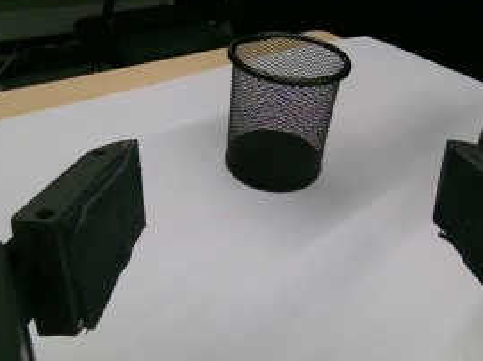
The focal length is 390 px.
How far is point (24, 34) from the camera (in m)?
1.401
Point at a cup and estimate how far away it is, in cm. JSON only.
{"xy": [300, 88], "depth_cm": 25.0}
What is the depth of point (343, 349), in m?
0.207
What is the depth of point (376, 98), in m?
0.455
